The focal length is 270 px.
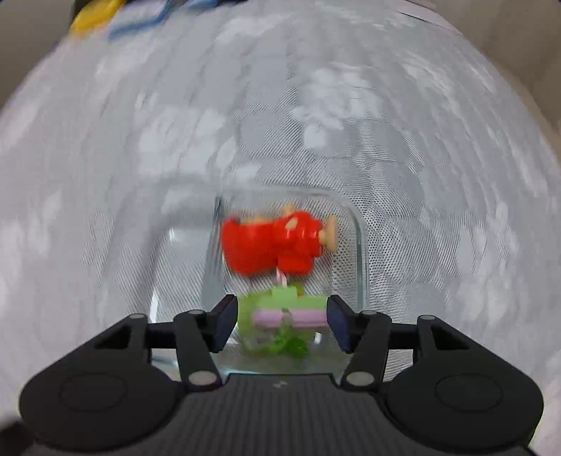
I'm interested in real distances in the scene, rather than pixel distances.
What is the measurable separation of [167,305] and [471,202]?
0.36 metres

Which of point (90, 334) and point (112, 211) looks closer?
point (90, 334)

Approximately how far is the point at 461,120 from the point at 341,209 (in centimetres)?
31.2

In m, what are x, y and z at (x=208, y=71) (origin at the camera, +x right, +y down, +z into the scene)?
(-0.107, -0.236, 0.342)

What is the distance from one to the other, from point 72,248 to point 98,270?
1.84 inches

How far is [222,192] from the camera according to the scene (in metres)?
0.25

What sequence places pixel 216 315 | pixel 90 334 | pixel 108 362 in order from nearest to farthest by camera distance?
1. pixel 108 362
2. pixel 216 315
3. pixel 90 334

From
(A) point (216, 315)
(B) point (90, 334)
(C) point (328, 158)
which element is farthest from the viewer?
(C) point (328, 158)

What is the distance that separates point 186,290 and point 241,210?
8.9 centimetres

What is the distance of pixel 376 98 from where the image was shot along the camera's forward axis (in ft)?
1.12

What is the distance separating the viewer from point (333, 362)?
0.18 metres

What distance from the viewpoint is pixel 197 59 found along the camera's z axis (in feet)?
1.17

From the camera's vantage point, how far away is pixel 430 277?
0.23 metres

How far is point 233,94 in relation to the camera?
319mm

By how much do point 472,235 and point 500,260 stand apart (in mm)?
55

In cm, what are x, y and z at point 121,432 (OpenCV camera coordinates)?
(-3.0, 3.8, 3.2)

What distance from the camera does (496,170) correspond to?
30.9 centimetres

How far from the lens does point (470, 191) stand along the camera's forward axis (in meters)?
0.28

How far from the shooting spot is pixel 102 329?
7.43 inches

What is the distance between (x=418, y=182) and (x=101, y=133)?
15.82 inches

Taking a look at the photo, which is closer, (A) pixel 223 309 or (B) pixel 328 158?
(A) pixel 223 309

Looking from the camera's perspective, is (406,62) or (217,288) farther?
(406,62)

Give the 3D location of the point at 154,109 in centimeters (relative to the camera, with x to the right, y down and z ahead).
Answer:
(-16.5, -15.7, 30.0)
